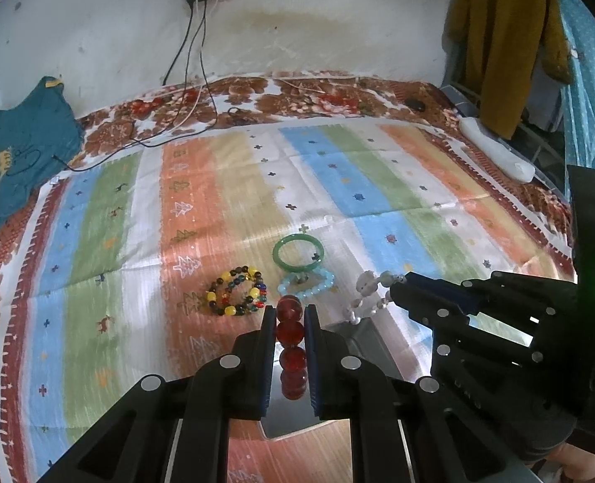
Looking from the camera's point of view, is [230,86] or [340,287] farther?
[230,86]

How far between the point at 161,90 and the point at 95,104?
0.289 metres

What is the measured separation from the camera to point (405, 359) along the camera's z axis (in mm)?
276

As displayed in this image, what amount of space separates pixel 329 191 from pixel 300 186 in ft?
0.190

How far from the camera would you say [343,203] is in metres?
0.472

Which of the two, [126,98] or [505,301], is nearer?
[505,301]

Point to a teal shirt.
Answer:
[31,143]

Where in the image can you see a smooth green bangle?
[298, 253]

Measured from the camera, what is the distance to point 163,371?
239 millimetres

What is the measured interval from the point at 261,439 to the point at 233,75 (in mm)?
1051

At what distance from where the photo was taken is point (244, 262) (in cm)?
36.8

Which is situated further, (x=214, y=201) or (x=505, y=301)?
(x=214, y=201)

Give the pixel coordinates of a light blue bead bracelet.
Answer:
[310,285]

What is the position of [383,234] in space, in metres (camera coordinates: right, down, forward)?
(0.148, -0.012, 0.426)

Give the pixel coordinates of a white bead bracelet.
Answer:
(368, 296)

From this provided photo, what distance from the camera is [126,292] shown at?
0.303 meters

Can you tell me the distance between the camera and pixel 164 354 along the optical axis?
25.5 cm

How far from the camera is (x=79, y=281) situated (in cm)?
30.0

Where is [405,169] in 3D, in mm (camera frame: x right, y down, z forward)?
(274, -184, 596)

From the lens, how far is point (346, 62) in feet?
2.938

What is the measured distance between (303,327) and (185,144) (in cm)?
61.5
